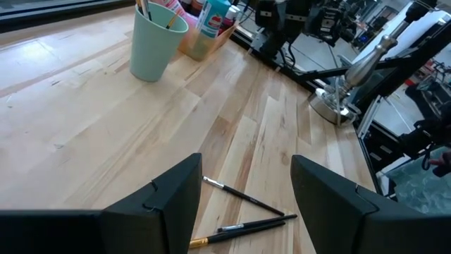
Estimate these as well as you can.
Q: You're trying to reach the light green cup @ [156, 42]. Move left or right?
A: left
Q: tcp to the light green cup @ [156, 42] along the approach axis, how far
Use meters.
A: 0.265
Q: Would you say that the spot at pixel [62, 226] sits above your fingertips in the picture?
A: no
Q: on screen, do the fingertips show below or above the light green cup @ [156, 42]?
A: below
